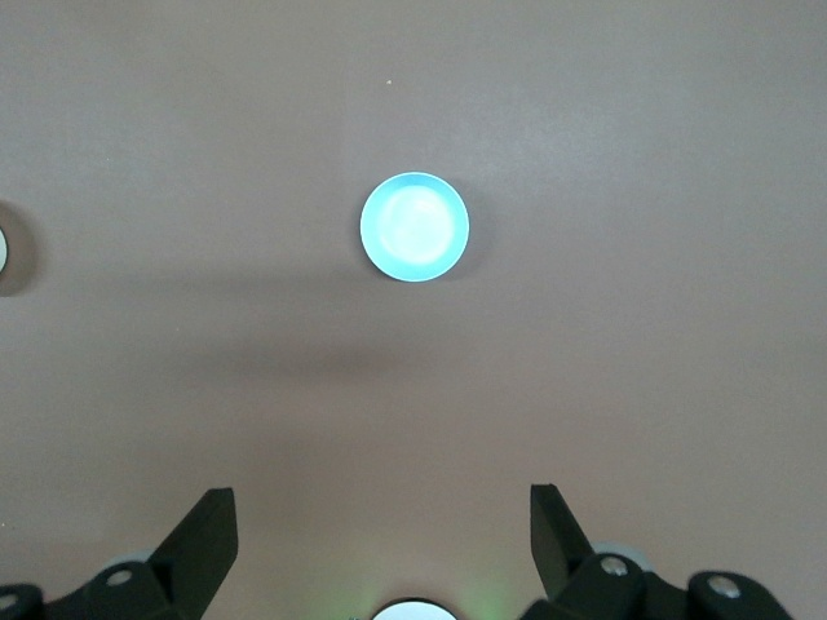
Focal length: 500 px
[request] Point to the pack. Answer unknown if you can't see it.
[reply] unknown
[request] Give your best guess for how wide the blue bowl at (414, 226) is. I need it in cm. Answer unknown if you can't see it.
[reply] 12cm
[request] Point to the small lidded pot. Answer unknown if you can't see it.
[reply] unknown
